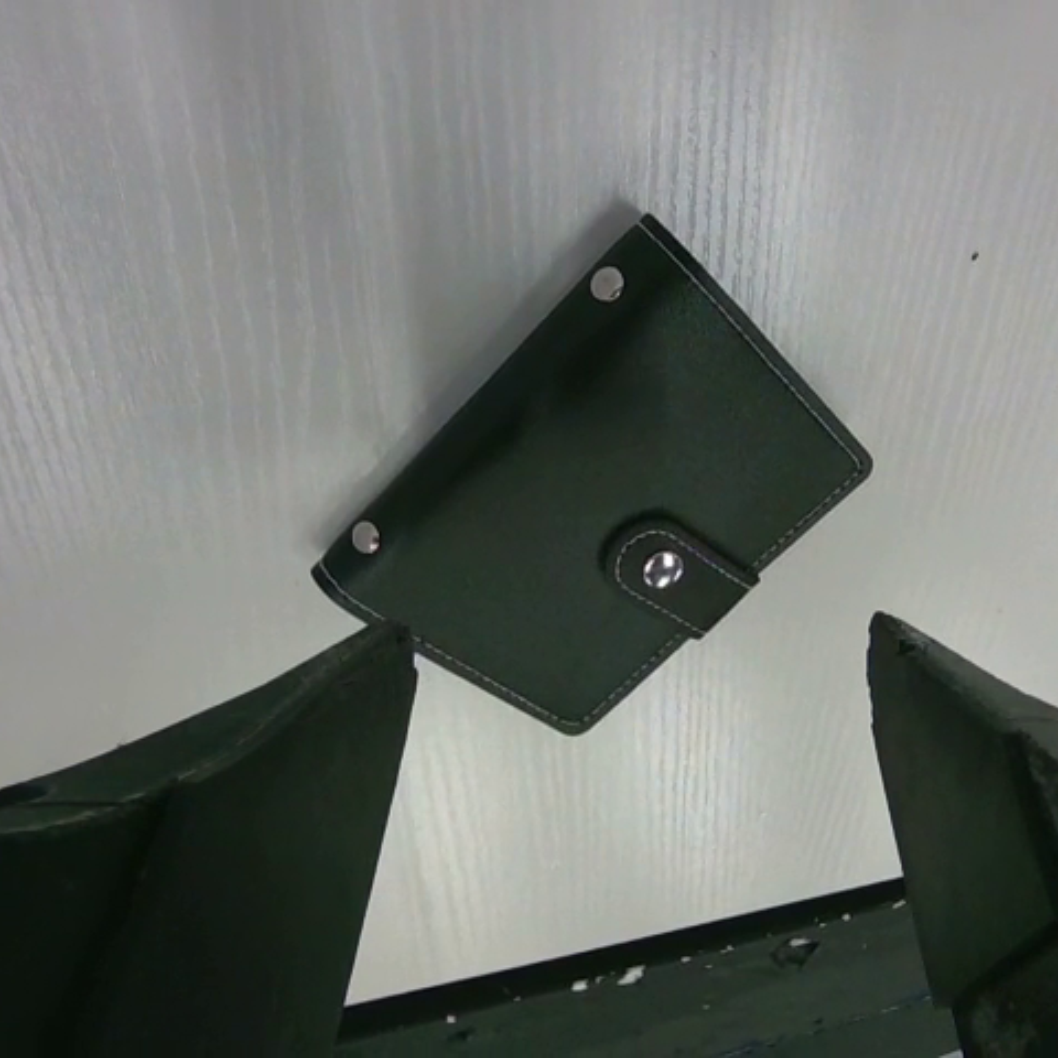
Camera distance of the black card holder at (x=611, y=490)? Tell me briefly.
Maybe 19.0 centimeters.
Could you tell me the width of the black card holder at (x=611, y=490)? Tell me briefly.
roughly 10.4 centimeters
